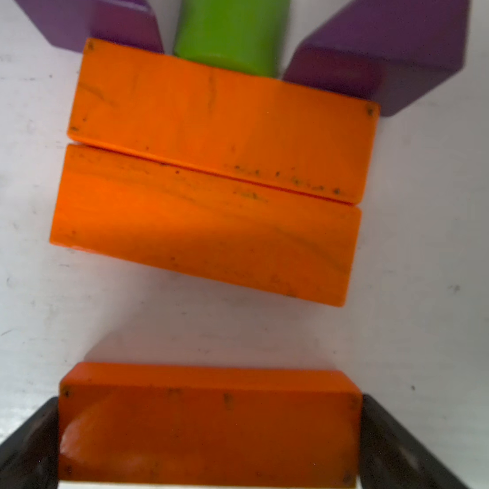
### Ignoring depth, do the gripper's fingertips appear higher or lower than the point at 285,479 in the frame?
higher

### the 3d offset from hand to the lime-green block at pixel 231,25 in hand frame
0.5 cm right, 10.2 cm up and 4.2 cm forward

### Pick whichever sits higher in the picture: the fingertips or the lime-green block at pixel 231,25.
the lime-green block at pixel 231,25

